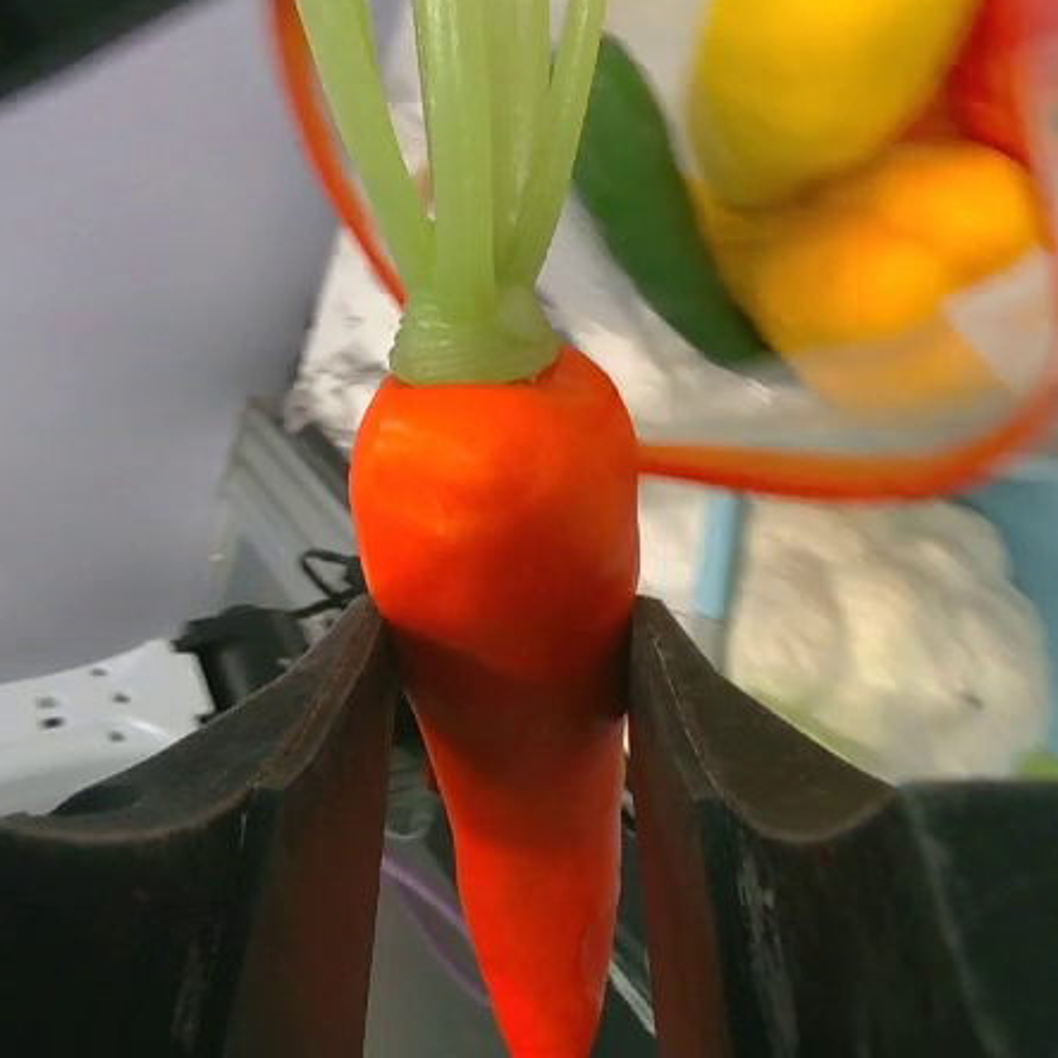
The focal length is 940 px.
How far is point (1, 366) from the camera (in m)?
0.607
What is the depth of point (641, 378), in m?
0.445
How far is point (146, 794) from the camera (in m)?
0.073
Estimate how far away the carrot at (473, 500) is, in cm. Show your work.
True size ≈ 3.7 cm
Opposite edges: (351, 507), (637, 492)
Size in the image = √((637 - 351)² + (507 - 492)²) = 286 px
Depth = focal length · true size / size in the image = 940 · 3.7 / 286 = 12.2 cm
